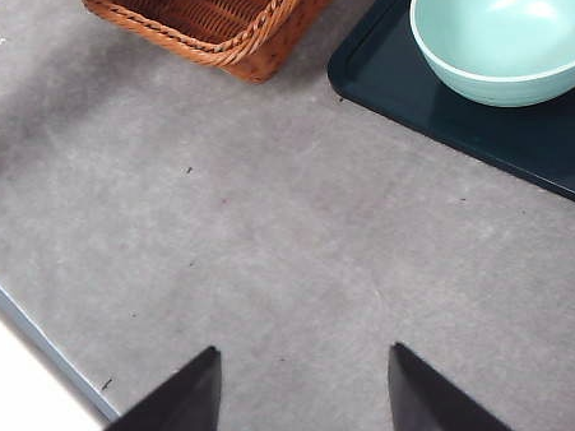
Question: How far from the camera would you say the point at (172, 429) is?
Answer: 8.9 cm

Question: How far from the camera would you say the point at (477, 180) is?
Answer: 34.7 cm

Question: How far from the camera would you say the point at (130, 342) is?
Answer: 37.3 cm

